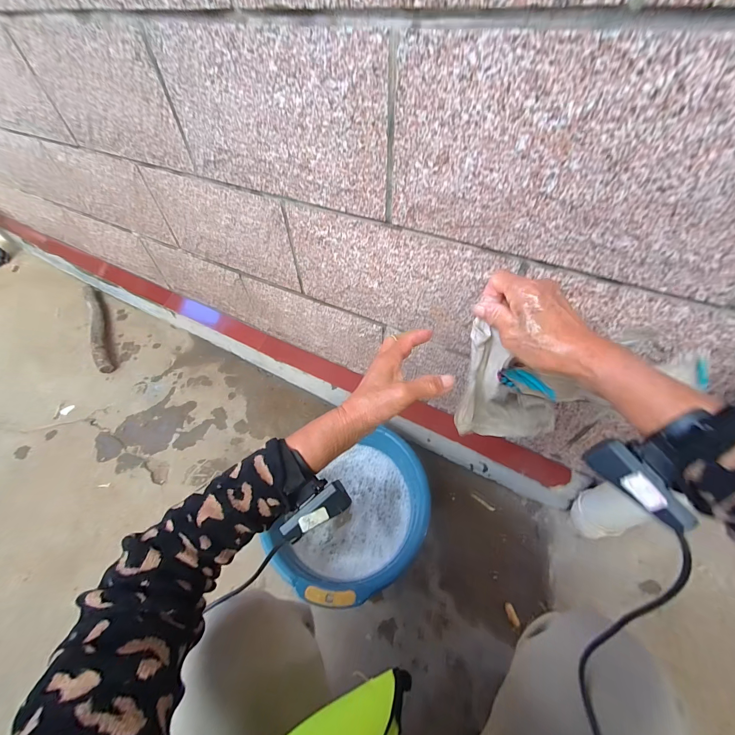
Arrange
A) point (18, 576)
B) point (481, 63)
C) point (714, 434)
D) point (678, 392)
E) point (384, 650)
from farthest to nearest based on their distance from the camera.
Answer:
point (18, 576)
point (384, 650)
point (481, 63)
point (678, 392)
point (714, 434)

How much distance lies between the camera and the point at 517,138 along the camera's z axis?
31.9 centimetres

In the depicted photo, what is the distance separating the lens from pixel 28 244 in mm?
1394

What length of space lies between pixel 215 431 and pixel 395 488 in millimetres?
516

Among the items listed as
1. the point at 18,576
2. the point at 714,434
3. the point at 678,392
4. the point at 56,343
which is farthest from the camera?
the point at 56,343

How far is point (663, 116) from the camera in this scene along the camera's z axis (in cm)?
26.3

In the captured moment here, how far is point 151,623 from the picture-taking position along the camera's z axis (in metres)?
0.216

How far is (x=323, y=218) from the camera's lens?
1.703 feet

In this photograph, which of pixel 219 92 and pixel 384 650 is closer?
pixel 219 92

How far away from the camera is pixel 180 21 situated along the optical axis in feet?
1.365

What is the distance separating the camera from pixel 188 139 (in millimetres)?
548

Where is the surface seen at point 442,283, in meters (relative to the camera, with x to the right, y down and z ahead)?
(0.117, -0.130, 0.487)

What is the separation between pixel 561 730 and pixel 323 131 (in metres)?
0.697

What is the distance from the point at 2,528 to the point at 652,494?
124.7 cm

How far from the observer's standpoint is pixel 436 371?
2.099ft

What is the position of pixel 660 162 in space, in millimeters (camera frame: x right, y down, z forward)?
(262, -184, 281)

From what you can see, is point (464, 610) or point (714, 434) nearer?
point (714, 434)

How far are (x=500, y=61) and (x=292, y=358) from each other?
773 mm

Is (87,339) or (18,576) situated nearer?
(18,576)

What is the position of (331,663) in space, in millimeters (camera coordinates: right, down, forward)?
(-66, 538, 571)

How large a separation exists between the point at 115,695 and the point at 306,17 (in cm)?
59.8

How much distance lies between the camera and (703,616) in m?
0.524

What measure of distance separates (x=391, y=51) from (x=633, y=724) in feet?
2.229
